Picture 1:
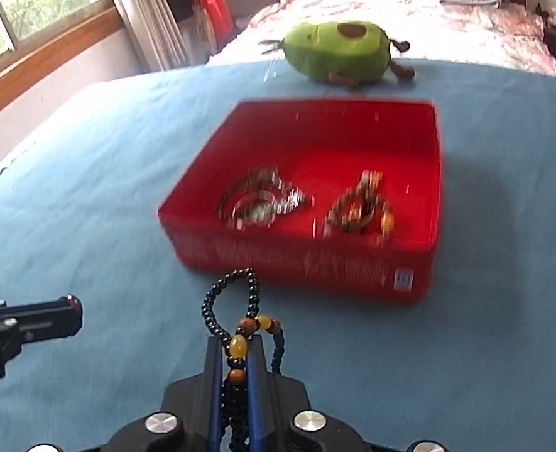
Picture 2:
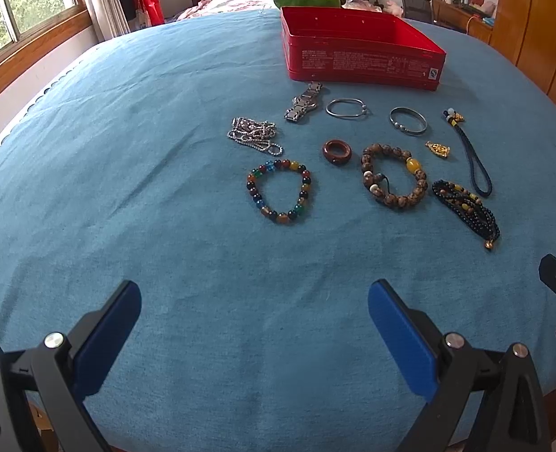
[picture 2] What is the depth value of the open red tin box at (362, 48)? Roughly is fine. 12 inches
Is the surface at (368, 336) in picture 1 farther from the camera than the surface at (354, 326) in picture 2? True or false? true
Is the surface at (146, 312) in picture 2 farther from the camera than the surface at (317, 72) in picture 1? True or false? false
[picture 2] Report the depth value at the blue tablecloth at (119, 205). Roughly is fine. 9 inches
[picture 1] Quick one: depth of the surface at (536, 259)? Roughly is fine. 12 inches
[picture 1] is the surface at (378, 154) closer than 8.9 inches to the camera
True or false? false
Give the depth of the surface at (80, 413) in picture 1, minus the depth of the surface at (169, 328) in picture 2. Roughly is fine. 4 inches
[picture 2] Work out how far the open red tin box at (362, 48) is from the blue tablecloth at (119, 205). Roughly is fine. 14 inches
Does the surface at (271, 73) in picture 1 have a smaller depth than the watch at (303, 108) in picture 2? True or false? false
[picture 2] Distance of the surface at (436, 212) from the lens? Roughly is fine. 9 inches
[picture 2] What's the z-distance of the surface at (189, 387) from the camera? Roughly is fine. 6 inches
